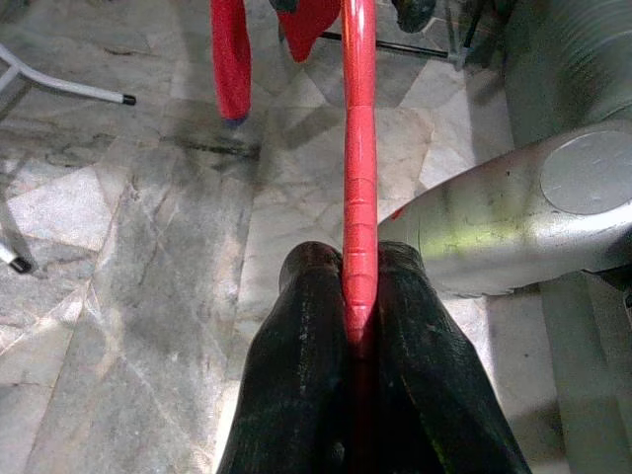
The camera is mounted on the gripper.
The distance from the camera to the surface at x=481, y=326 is 0.843 metres.
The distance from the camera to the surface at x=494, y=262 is 0.258 metres.
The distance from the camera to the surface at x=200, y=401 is 0.734 metres.
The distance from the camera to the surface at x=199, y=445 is 0.701 metres.
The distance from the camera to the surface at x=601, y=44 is 0.766 metres.
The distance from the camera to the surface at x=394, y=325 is 0.063 metres.
